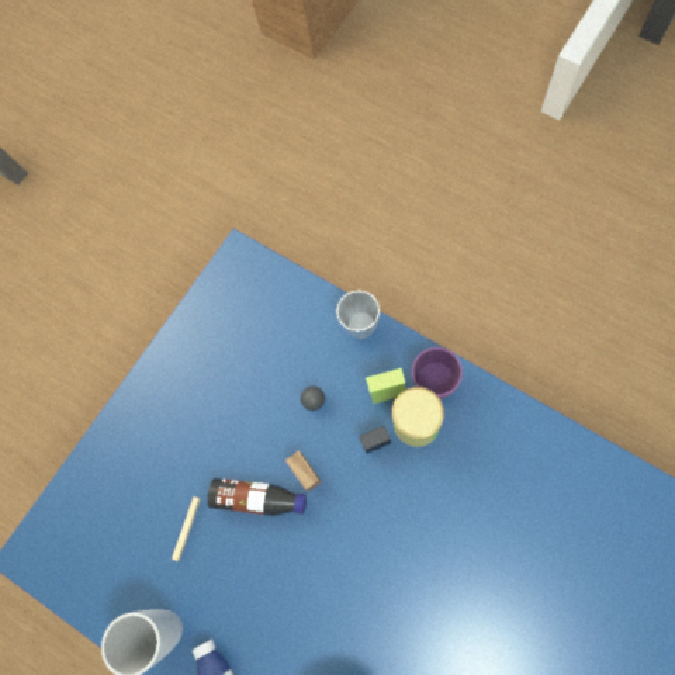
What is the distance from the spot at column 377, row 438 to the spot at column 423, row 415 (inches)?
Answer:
about 3.6 inches
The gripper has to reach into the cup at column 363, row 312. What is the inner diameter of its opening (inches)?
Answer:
about 2.5 inches
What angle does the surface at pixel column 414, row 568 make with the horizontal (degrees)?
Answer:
about 0°
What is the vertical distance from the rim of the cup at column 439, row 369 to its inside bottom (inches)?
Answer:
about 2.3 inches
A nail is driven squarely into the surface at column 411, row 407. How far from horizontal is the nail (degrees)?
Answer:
about 90°
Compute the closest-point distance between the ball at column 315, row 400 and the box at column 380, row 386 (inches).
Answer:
about 2.8 inches
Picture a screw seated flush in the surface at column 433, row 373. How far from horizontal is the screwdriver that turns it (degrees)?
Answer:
about 90°
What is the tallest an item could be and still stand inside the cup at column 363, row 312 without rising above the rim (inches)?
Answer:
about 2.9 inches
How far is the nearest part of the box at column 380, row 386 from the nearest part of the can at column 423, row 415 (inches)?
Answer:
about 0.5 inches
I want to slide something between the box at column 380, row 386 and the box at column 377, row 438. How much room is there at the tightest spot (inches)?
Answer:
about 1.8 inches
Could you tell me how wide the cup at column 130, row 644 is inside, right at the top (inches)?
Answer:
about 2.8 inches
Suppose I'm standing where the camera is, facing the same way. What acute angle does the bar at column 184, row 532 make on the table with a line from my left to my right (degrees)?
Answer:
about 73°
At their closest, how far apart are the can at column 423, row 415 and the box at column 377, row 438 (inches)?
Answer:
about 0.5 inches
